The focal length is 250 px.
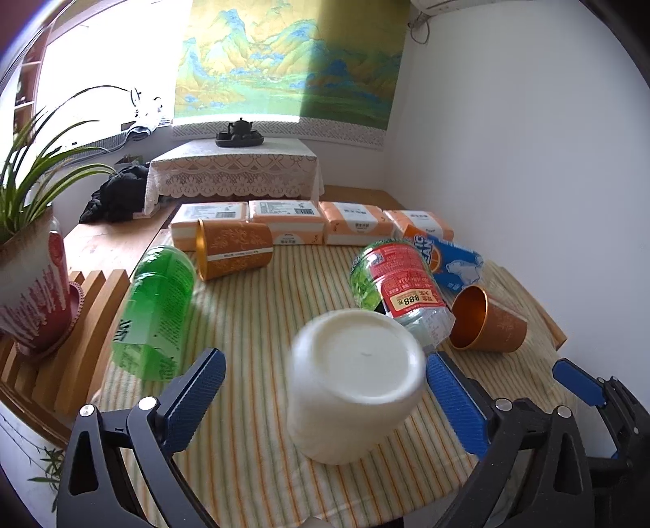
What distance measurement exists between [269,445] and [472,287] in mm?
257

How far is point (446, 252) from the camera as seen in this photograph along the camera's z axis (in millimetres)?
317

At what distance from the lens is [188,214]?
319 millimetres

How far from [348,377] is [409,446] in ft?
0.39

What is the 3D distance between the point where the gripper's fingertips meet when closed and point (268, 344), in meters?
0.11

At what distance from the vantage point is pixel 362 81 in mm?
1296

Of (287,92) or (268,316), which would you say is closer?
(268,316)

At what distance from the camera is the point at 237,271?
28.9 centimetres

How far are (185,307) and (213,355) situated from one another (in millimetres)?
131

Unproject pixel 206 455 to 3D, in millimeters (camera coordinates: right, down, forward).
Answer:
(-87, 129, 131)

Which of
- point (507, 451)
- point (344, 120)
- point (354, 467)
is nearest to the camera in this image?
point (507, 451)

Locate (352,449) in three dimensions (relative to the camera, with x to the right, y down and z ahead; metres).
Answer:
(0.014, 0.099, 0.120)

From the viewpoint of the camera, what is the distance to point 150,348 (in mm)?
140

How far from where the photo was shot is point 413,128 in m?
1.39

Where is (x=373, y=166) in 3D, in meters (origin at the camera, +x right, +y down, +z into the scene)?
(0.345, -0.828, 1.728)

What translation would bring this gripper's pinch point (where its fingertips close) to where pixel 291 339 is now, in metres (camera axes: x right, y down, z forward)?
(-0.035, 0.025, 0.106)

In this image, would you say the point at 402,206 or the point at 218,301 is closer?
the point at 218,301

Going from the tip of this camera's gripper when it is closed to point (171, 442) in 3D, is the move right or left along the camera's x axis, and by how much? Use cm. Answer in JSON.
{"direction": "left", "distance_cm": 4.9}

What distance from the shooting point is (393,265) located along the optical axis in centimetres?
22.2

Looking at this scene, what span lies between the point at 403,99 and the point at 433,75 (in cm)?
35.7

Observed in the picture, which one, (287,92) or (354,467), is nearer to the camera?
(354,467)

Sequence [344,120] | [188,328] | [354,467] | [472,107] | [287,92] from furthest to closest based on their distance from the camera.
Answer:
1. [344,120]
2. [287,92]
3. [472,107]
4. [188,328]
5. [354,467]

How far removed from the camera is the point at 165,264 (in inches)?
7.73

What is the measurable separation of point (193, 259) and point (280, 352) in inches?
7.47

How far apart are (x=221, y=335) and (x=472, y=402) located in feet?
0.71

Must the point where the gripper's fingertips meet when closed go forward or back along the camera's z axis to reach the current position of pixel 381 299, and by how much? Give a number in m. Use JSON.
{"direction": "forward", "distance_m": 0.077}

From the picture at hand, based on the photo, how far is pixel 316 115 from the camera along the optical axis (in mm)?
1407
